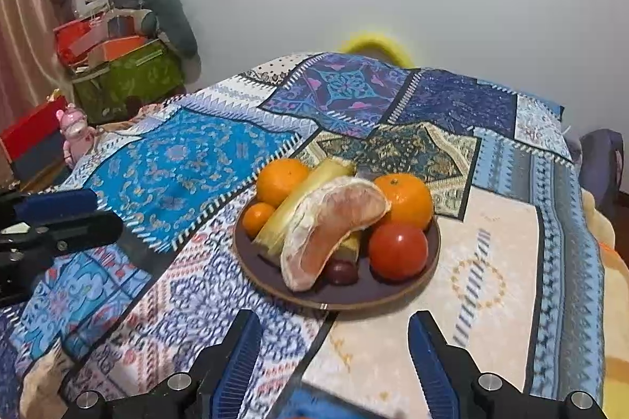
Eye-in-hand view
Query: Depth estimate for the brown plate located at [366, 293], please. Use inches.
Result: Approximately 10.1 inches
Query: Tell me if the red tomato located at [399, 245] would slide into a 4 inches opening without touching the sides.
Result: Yes
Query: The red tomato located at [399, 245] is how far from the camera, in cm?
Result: Approximately 25.0 centimeters
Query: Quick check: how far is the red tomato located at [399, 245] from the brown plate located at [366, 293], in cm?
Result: Approximately 4.6 centimeters
